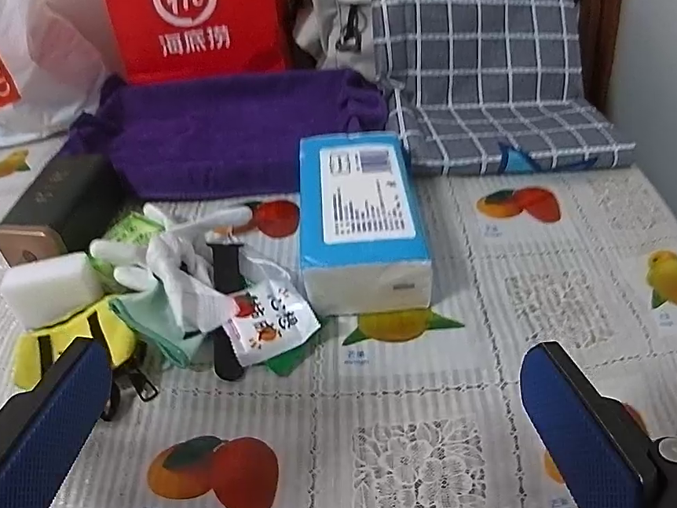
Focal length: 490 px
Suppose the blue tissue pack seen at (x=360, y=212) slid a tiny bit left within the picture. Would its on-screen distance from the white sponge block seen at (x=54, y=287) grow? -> no
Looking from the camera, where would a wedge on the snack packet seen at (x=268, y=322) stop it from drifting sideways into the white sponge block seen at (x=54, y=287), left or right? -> left
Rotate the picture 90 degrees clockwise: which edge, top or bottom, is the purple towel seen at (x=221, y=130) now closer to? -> top
